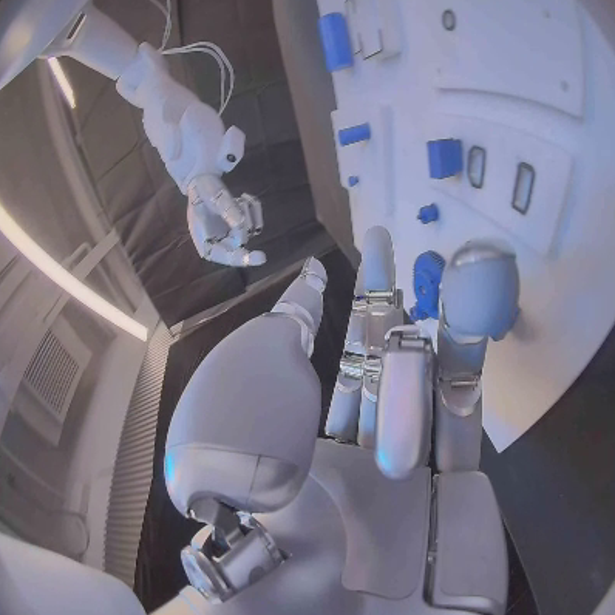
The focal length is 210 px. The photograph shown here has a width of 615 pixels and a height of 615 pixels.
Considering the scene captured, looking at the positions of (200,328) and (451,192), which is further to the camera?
(200,328)

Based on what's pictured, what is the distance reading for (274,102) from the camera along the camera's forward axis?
823mm

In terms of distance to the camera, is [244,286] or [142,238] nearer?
[142,238]

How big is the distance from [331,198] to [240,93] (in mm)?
698

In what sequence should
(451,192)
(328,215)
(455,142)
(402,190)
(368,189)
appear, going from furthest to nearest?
1. (328,215)
2. (368,189)
3. (402,190)
4. (451,192)
5. (455,142)

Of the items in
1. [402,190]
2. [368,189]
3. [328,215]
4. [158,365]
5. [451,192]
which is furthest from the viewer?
[158,365]

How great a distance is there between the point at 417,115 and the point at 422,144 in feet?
0.072

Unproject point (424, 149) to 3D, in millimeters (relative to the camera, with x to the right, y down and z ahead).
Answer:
(102, -116, 152)

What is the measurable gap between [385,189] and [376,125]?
0.062m

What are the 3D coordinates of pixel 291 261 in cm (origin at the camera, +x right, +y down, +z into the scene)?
(-10.7, -23.9, 136.1)

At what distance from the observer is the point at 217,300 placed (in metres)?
1.281

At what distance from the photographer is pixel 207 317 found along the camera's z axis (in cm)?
133.0

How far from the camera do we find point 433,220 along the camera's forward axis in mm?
171

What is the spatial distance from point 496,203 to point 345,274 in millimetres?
1024

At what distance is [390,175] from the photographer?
0.718 feet

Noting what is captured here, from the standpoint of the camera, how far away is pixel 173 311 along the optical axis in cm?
121.9

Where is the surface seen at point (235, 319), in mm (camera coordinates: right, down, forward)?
(-425, 51, 1206)

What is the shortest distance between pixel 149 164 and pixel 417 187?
3.947ft

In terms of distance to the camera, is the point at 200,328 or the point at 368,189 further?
the point at 200,328

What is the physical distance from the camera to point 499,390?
14.0 centimetres

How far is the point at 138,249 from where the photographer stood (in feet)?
3.195

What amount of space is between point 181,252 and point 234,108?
678 millimetres

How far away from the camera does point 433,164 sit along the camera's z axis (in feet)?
0.400
